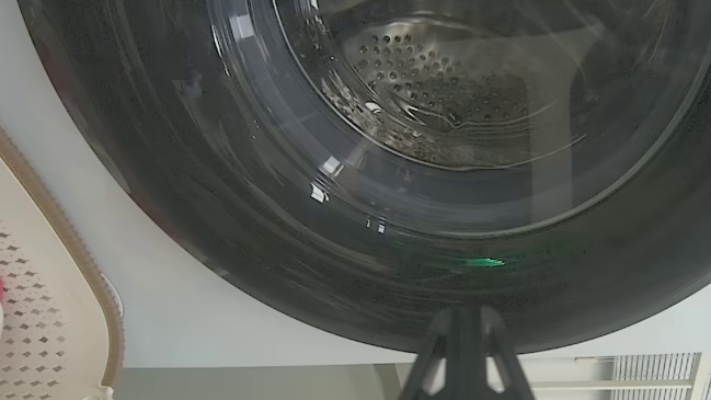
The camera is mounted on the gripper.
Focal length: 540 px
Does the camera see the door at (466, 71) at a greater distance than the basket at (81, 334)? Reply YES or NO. NO.
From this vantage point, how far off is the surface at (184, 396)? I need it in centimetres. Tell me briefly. Depth: 83.8 cm.
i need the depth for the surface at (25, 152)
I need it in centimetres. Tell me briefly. Roughly 47.5 cm from the viewpoint.
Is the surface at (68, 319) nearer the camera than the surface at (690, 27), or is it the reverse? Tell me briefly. the surface at (690, 27)
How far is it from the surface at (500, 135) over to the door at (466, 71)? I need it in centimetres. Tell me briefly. About 5.4 cm apart.
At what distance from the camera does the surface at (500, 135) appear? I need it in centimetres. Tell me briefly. It's about 40.7 cm away.
